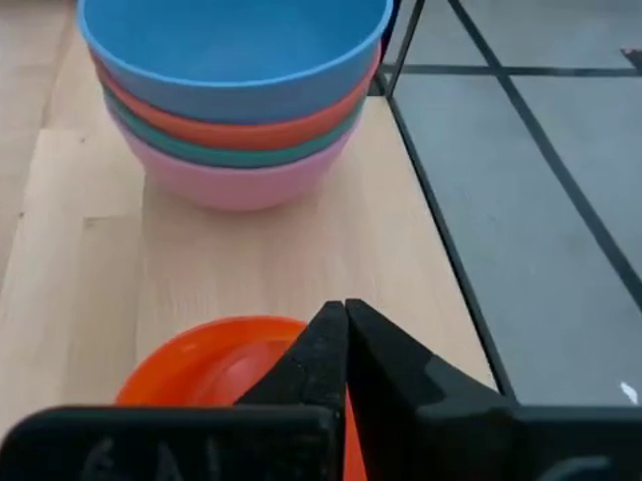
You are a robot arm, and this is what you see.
depth at the pink bowl at pixel 233,186 ... 8.7 in
the surface at 472,178/the surface at 331,231 farther from lens ... The surface at 472,178
camera proximity the surface at 411,104 vs the surface at 182,191 ... The surface at 182,191
d_depth(the surface at 447,201, the surface at 270,44) ... 50.7 in
